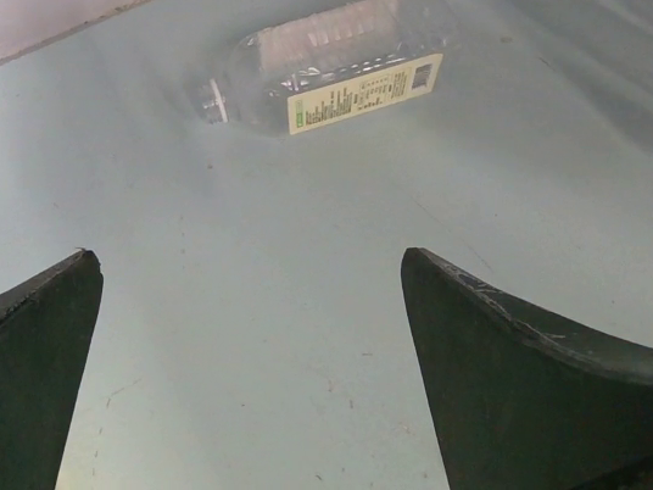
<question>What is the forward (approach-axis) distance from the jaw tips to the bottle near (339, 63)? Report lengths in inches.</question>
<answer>11.1 inches</answer>
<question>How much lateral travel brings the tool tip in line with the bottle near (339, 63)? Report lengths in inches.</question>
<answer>2.9 inches to the right</answer>
